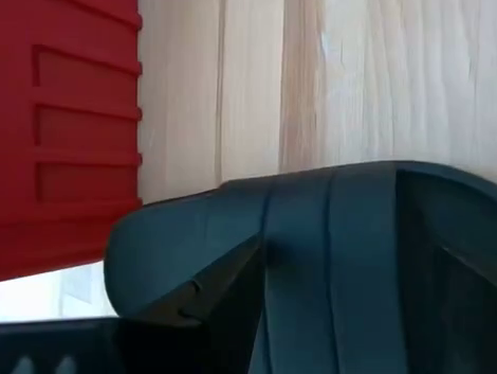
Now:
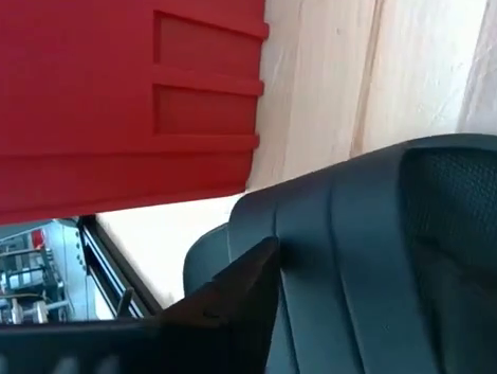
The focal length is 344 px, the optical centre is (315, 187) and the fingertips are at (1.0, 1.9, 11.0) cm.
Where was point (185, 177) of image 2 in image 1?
[67, 242]
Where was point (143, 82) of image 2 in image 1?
[25, 162]
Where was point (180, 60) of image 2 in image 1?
[58, 140]
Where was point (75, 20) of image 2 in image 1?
out of view
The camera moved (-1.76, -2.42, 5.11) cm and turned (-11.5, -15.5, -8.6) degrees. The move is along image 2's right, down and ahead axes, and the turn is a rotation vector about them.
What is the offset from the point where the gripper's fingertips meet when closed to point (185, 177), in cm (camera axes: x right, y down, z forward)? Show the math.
Same point in image 1: (67, 242)
Lens distortion: small
Without the rotation = (67, 242) rotated by (11.5, 15.5, 8.6) degrees = (188, 144)
Disparity in y = 144 - 177 = -33 px
Pixels from centre = 144 - 187 = -43 px
Depth = (focal length * move down - pixels from centre * move ahead) / disparity = (344 * (-2.42) - (-43) * 5.11) / (-33) = (-832.48 - (-219.73)) / (-33) = -612.75 / (-33) = 18.6 cm
Right of the camera = (x - centre x) * depth / focal length = (185 - 315) * 18.6 / 344 = -7.0 cm
Down from the camera = (y - centre y) * depth / focal length = (177 - 187) * 18.6 / 344 = -0.5 cm
Offset = (right, down, depth) - fingertips = (-7.0, -0.5, 18.6) - (1.0, 1.9, 11.0) = (-8.0, -2.4, 7.6) cm
Would closing now pinch that exact spot? no
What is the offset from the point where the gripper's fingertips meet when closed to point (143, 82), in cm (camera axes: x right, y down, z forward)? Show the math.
Same point in image 1: (25, 162)
Lens distortion: small, but the point shifts too little to triangulate reliably
Estimated depth: about 15.5 cm
Right of the camera: about -7.9 cm
Down from the camera: about -4.8 cm
Offset = (right, down, depth) - fingertips = (-7.9, -4.8, 15.5) - (1.0, 1.9, 11.0) = (-8.9, -6.7, 4.5) cm
Would closing now pinch that exact spot? no
